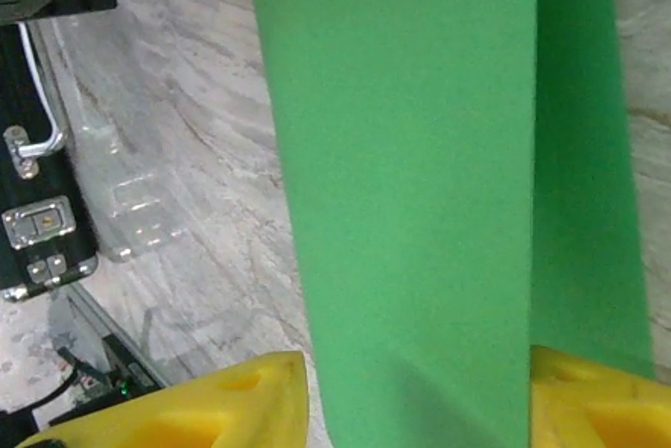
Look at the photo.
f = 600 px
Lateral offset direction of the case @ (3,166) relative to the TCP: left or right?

left

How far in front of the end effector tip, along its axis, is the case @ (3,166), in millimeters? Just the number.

284

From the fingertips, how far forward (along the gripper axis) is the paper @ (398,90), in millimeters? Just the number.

37

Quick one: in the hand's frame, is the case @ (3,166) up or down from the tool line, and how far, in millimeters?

105 down

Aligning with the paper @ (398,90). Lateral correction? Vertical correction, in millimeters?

1 to the left and 34 up

